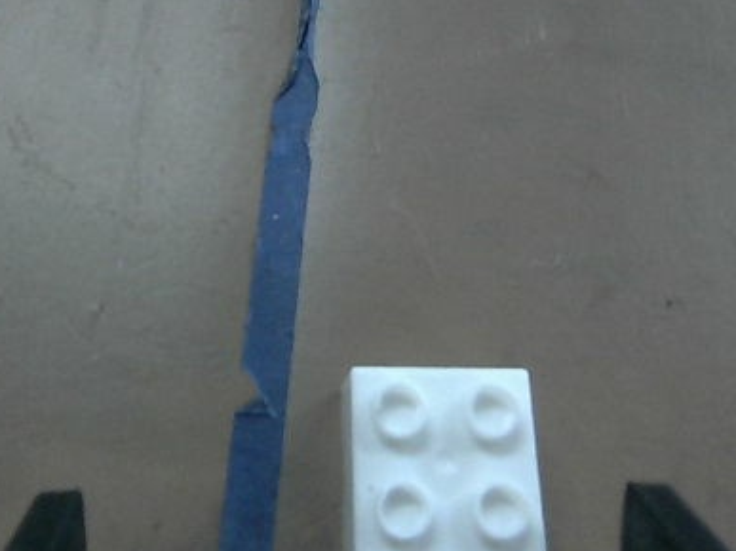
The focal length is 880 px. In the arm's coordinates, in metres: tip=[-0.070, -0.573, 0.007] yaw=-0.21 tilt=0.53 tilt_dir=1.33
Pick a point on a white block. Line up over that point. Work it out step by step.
White block: pixel (442, 449)
Spot straight below the gripper: (350, 516)
Error right in the image: about 0.015 m
Error up in the image: about 0.009 m
Image right, in the arm's axes = (cos(yaw), sin(yaw)) = (cos(-0.21), sin(-0.21)) = (0.978, -0.208)
Image up, in the arm's axes = (-sin(yaw), cos(yaw)) = (0.208, 0.978)
Move = error right * image right + error up * image up = 0.015 * (0.978, -0.208) + 0.009 * (0.208, 0.978) = (0.017, 0.006) m
Target = tip + move = (-0.070, -0.573) + (0.017, 0.006) = (-0.053, -0.567) m
Length of the move = sqrt(0.017^2 + 0.006^2) = 0.018 m
Already lined up (within 0.02 m)? 0.018 < 0.02, so yes
